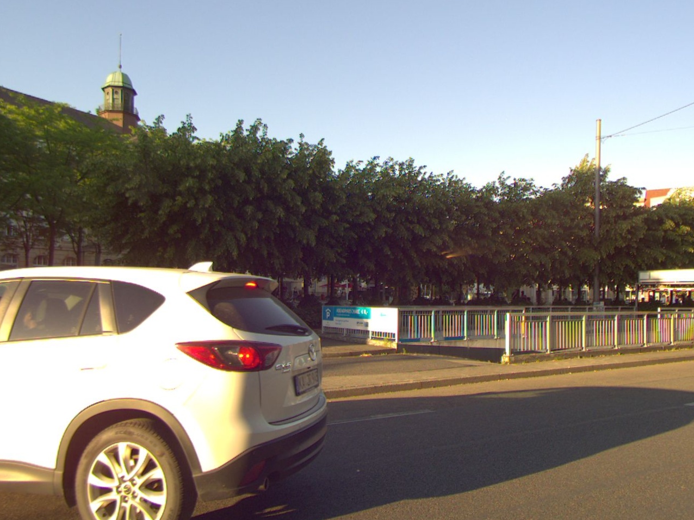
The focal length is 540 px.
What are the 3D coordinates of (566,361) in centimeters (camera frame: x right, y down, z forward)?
(490, 218, 1209)

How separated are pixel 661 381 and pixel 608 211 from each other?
21602 millimetres

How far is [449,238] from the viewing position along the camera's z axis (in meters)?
25.5

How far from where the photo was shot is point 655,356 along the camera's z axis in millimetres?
13775

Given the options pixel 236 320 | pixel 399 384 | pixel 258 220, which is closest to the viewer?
pixel 236 320

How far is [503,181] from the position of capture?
29.6 meters

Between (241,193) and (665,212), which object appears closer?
(241,193)

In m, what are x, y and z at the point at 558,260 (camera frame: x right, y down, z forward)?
(11.17, 0.06, 28.87)

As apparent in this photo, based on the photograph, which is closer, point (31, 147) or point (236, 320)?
point (236, 320)

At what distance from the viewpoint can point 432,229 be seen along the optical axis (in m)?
25.7

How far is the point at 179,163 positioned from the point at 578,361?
12.7 m

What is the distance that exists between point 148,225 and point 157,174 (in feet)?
6.20

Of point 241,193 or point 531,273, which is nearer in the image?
point 241,193

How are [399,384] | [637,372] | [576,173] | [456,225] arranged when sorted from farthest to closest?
[576,173] → [456,225] → [637,372] → [399,384]

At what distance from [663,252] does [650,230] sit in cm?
138

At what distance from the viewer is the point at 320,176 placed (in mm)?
22388

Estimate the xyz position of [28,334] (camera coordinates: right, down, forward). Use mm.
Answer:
(-2006, 448, 3279)

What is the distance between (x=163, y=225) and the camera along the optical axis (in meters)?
17.8

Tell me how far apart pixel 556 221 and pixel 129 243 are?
22.0m

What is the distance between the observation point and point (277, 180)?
2034 cm

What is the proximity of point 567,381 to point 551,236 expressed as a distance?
20.6 meters

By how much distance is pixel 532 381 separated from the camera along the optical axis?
388 inches

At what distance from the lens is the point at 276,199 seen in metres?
20.1
